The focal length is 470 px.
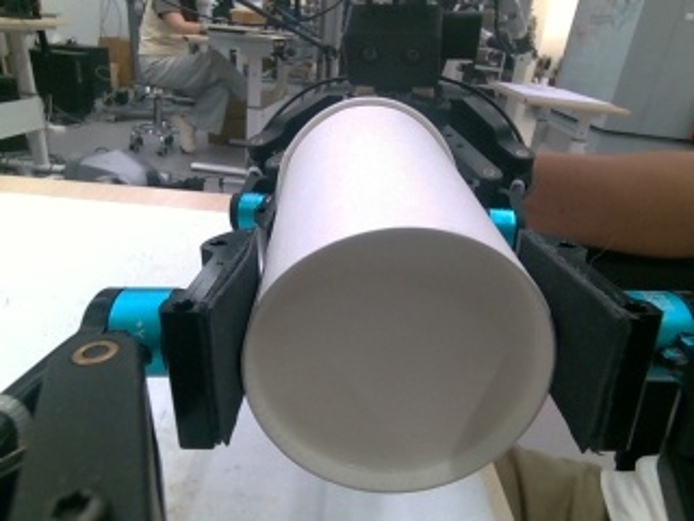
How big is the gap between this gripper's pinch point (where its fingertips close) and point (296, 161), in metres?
0.06

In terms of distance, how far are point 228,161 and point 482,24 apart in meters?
2.95

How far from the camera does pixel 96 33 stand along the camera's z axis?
4.32 meters

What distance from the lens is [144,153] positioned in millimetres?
2990

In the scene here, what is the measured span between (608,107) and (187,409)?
334.0 centimetres

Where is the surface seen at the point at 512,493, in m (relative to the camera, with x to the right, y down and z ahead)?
(0.113, 0.158, 0.318)

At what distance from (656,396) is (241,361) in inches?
2.67

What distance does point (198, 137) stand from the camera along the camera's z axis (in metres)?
3.24

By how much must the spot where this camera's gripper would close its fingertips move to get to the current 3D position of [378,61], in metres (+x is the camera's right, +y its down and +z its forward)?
(0.005, -0.094, 0.092)

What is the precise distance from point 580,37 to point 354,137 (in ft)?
17.98

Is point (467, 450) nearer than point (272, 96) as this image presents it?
Yes

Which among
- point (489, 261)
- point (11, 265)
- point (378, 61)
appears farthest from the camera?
point (11, 265)

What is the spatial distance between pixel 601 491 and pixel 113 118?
4278 millimetres

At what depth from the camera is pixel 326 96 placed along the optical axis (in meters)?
0.23

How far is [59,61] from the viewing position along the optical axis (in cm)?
350.1

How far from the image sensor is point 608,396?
0.07 metres

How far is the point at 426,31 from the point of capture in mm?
195

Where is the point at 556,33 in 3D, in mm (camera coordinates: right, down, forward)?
(2055, -2227, 4598)

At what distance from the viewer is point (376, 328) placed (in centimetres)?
8.2

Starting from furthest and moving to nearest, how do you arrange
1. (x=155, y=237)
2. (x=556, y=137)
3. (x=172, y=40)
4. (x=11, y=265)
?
(x=556, y=137), (x=172, y=40), (x=155, y=237), (x=11, y=265)

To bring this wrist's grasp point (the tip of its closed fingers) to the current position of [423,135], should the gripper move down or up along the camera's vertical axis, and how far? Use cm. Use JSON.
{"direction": "up", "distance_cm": 4.8}

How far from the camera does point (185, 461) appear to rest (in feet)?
0.74

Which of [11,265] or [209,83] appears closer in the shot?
[11,265]

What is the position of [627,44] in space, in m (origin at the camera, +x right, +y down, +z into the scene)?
(2.539, -1.952, 4.228)

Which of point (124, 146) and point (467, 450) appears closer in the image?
point (467, 450)

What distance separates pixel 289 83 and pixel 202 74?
66.7cm

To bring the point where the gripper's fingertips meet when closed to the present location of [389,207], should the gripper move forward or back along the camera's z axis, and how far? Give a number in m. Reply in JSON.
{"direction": "back", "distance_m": 0.030}
